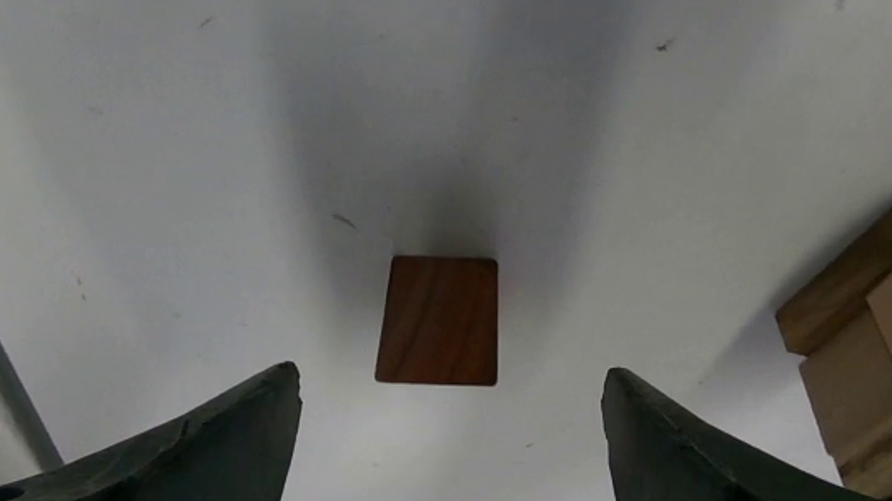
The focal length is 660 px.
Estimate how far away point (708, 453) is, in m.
0.091
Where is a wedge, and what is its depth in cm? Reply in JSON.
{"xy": [436, 320], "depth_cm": 16.8}
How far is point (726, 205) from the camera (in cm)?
16.6
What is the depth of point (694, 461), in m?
0.088
